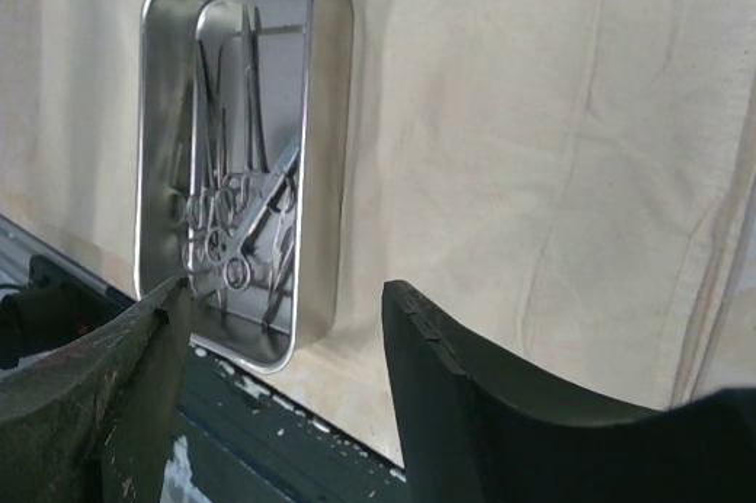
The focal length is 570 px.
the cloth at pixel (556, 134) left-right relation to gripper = right
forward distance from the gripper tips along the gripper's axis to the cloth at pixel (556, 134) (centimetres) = 10.5
